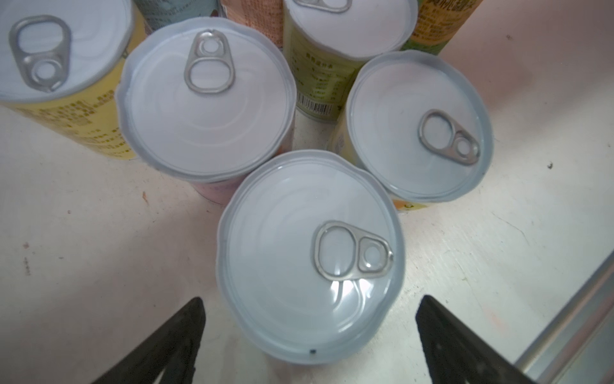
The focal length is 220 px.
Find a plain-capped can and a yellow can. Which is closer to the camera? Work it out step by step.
Plain-capped can: pixel (208, 87), depth ≈ 9.6 cm
Yellow can: pixel (442, 15), depth ≈ 14.4 cm
Compare the depths: 9.6 < 14.4
Closer to the camera: plain-capped can
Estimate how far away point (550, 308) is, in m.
0.16
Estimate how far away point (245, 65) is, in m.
0.10
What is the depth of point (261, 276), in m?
0.08
